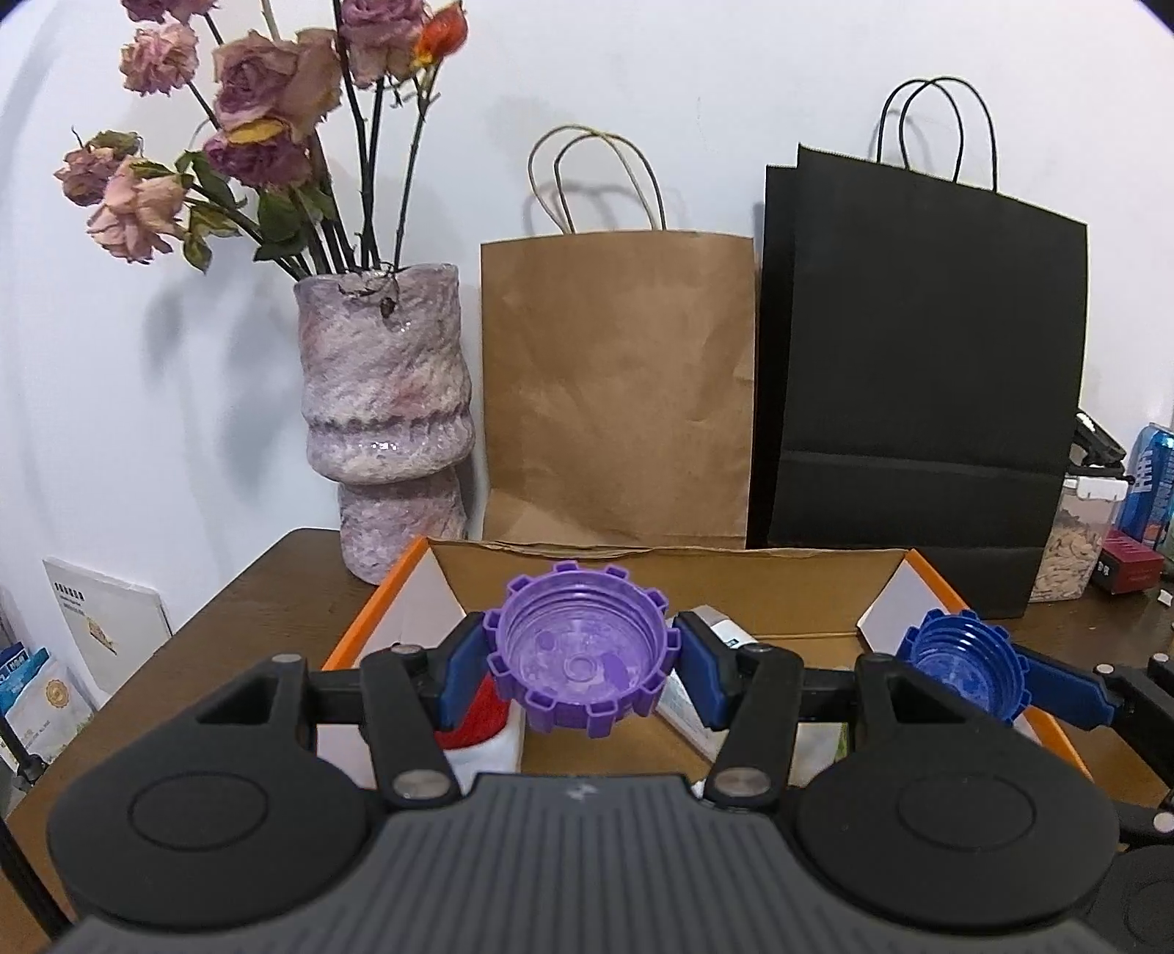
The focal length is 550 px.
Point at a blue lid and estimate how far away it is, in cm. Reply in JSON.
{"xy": [968, 654], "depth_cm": 15.3}
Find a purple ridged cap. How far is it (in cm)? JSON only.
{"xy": [585, 647], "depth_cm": 14.5}
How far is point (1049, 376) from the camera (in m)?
0.280
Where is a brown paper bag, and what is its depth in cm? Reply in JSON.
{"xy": [617, 339], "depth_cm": 36.6}
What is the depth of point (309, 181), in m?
0.258
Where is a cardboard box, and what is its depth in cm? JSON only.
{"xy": [813, 604], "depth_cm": 33.7}
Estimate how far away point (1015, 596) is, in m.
0.337
